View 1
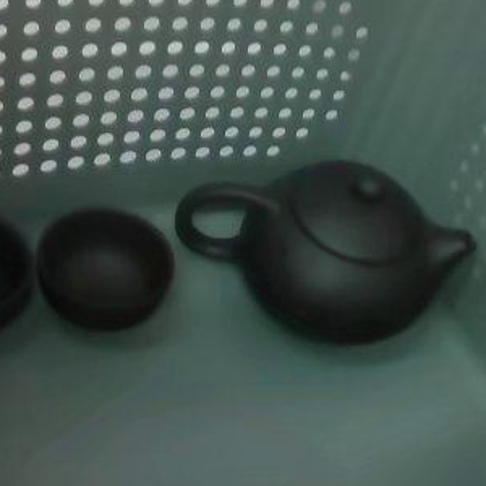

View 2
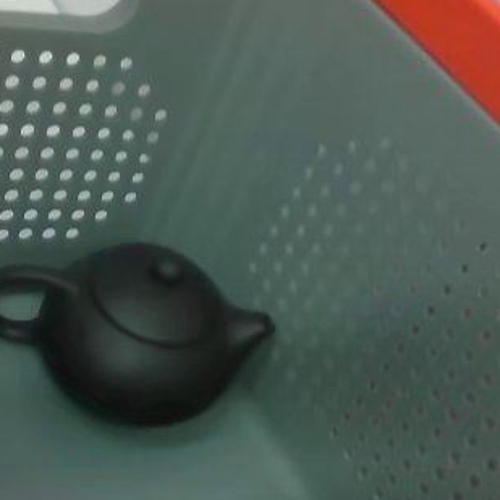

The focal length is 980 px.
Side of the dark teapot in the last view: left.
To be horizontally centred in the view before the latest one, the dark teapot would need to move left.
